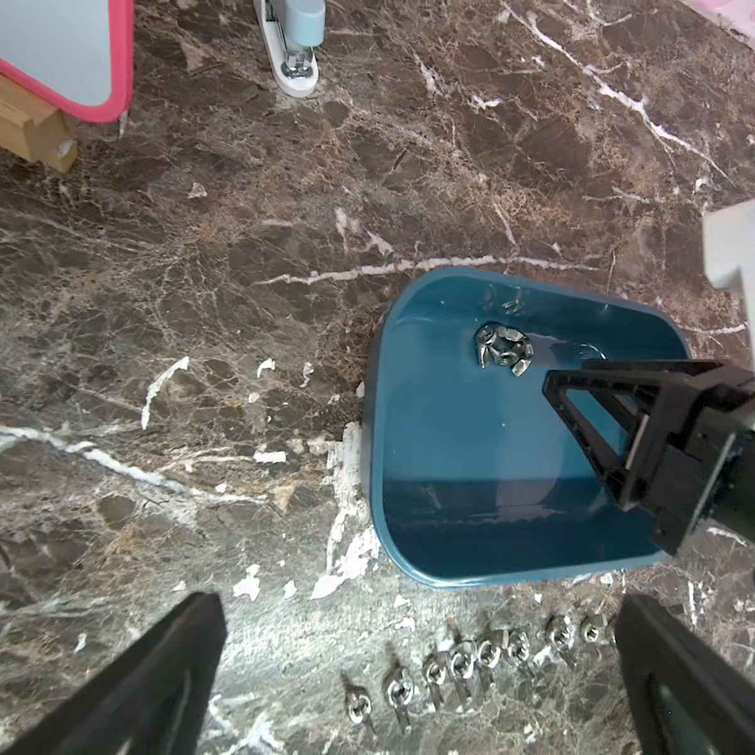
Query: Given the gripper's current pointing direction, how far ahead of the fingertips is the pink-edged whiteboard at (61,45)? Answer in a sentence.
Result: Only counting the approach direction, the pink-edged whiteboard at (61,45) is forward of the fingertip plane by 12.6 centimeters.
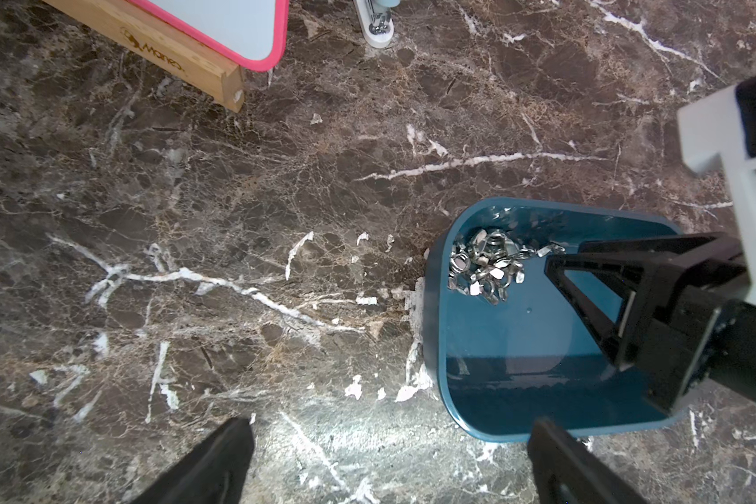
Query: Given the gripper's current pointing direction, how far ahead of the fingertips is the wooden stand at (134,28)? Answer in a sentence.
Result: Only counting the approach direction, the wooden stand at (134,28) is forward of the fingertip plane by 14.9 centimeters.
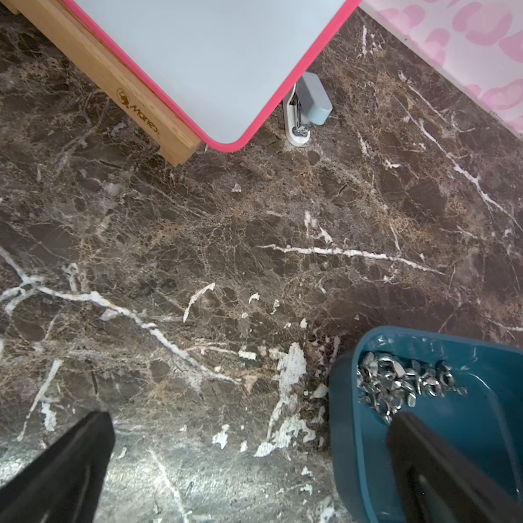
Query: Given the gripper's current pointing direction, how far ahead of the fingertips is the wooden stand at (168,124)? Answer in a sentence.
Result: Only counting the approach direction, the wooden stand at (168,124) is forward of the fingertip plane by 16.3 centimeters.
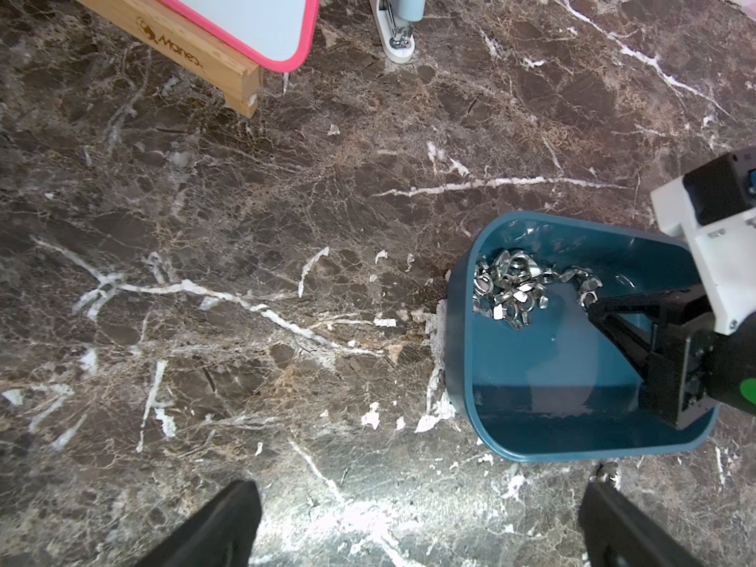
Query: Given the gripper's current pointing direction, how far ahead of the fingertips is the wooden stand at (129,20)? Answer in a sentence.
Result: Only counting the approach direction, the wooden stand at (129,20) is forward of the fingertip plane by 17.8 centimeters.
